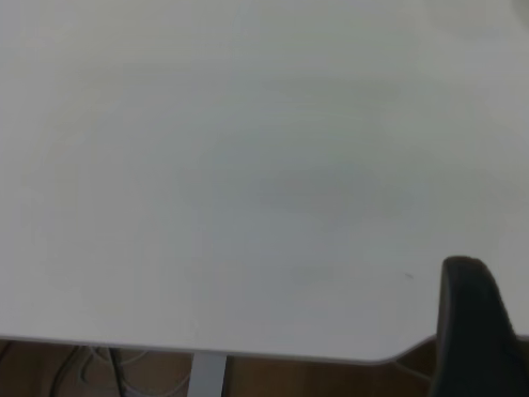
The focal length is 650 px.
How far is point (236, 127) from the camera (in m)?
0.52
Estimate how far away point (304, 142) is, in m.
0.51
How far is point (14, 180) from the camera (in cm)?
49.9
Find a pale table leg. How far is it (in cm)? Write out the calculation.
Location: (207, 370)
Opposite edges: (190, 377), (222, 381)
Size in the image = √((222 - 190)² + (381 - 377)²) = 32 px
Real size ≈ 5.9 cm
Distance = focal length · real size / size in the image = 650 · 5.9 / 32 = 119.8 cm
